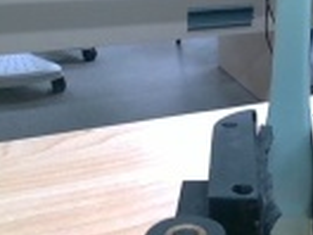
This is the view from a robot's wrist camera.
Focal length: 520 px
Q: Measure the pale green toothbrush @ (290, 79) to the surface at (134, 53), straight line. No need to be exact. Use a full sentence.
A: The surface at (134, 53) lies at a distance from the pale green toothbrush @ (290, 79) of about 224 cm.
Q: Which is nearer to us in this shot, the pale green toothbrush @ (290, 79) or the surface at (157, 193)? Use a full sentence.
A: Checking the pale green toothbrush @ (290, 79) against the surface at (157, 193), the one with less depth is the pale green toothbrush @ (290, 79).
Q: Distance of the surface at (81, 12) relative to the surface at (157, 193)? No need to be exact. Use a full sentence.
A: From the surface at (157, 193) to the surface at (81, 12) it is 114 cm.
Q: Looking at this photo, is the surface at (81, 12) or the surface at (245, 222) farther from where the picture was taken? Use a full sentence.
A: Depth comparison of the surface at (81, 12) and the surface at (245, 222): the farther is the surface at (81, 12).
Q: Which is nearest the camera out of the surface at (60, 58) and the surface at (174, 119)? Use a full sentence.
A: Depth-wise, of the surface at (60, 58) and the surface at (174, 119), the nearer is the surface at (174, 119).
Q: Please tell me the depth of the surface at (134, 53) as seen from the camera. No need to be exact. Use a full sentence.
A: Relative to the camera, the surface at (134, 53) sits at a depth of 232 cm.
Q: What is the distance between the surface at (60, 58) and the surface at (174, 119), measured point to point? No need to be exact. Use a full sentence.
A: The surface at (60, 58) and the surface at (174, 119) are 192 cm apart.
Q: Kindly provide the distance between the surface at (84, 69) and the surface at (245, 222). No need to be exact. Use a full sentence.
A: Going straight from the surface at (84, 69) to the surface at (245, 222) covers 210 cm.
